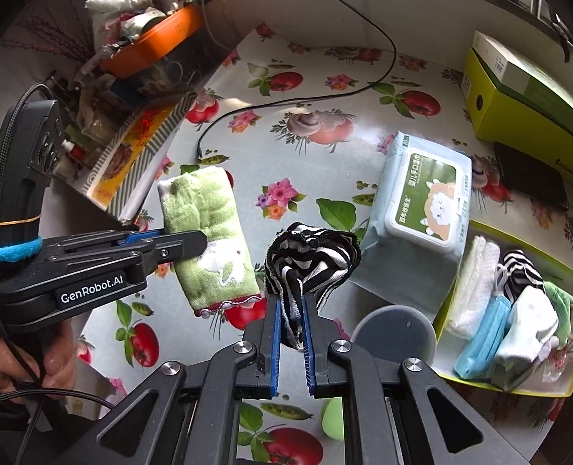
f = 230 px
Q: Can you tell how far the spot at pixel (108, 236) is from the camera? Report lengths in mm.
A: 139 millimetres from the camera.
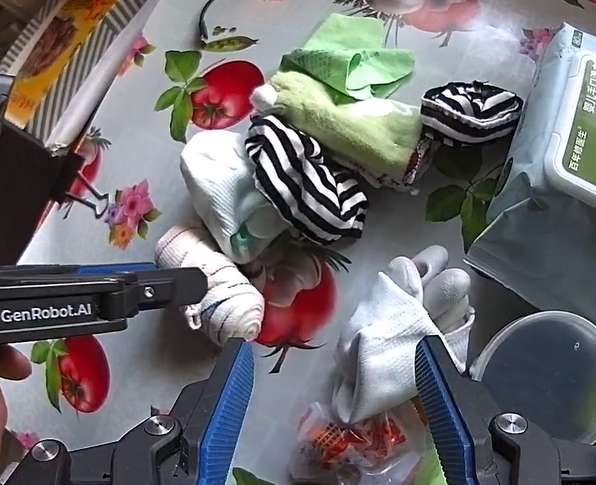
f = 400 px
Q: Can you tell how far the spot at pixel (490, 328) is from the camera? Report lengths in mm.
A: 205 millimetres from the camera.
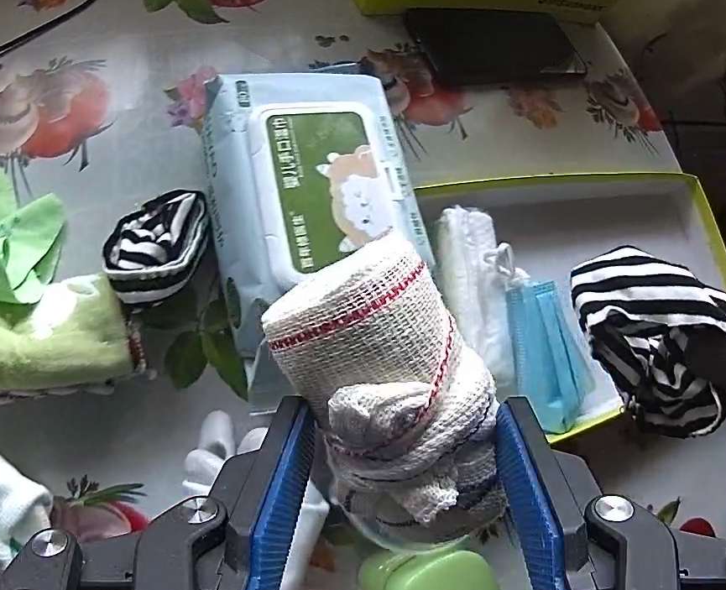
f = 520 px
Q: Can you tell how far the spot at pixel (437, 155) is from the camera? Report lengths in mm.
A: 332 millimetres from the camera.
